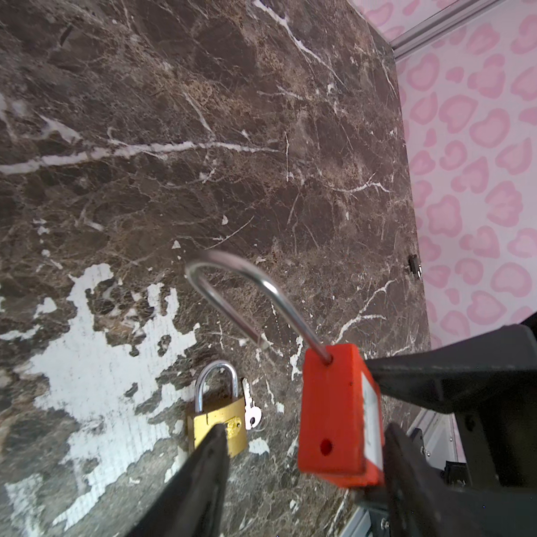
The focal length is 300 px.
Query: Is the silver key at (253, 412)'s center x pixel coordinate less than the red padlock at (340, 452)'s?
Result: Yes
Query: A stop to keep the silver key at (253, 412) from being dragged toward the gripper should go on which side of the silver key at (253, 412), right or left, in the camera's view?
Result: Right
